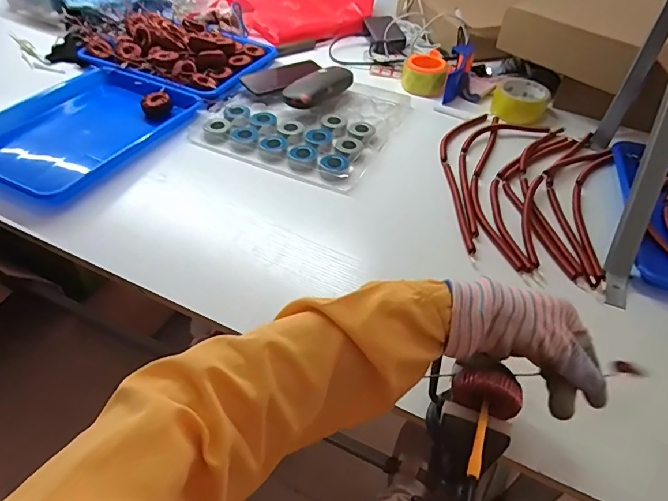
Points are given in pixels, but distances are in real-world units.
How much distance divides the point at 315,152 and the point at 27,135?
472 mm

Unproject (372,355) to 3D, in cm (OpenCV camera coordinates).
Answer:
(2.6, 7.0, 31.0)

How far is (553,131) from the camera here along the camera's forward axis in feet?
2.62

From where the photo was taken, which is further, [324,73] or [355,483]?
[355,483]

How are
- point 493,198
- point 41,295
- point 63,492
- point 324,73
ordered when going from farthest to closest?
point 41,295 → point 324,73 → point 493,198 → point 63,492

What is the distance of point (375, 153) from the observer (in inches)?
28.85

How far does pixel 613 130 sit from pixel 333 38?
60.9 cm

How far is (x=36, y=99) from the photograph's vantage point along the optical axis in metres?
0.78

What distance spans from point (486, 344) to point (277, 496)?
0.91 m

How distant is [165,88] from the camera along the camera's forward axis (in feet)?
2.54

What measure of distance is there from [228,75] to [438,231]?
520mm

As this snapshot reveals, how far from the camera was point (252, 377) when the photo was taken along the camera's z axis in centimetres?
29.1

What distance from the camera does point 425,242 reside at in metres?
0.61

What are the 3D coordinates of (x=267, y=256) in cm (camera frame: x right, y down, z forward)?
(-8.5, 0.8, 59.3)

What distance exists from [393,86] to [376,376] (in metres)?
0.78

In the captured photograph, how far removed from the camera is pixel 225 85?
0.85 metres

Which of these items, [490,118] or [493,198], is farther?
[490,118]

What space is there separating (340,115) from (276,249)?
0.33m

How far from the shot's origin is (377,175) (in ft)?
2.30

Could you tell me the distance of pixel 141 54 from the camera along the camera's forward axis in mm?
859

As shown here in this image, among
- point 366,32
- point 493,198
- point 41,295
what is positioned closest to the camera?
point 493,198

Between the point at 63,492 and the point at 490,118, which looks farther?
the point at 490,118

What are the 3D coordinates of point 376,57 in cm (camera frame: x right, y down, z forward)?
(9.3, -41.6, 99.4)
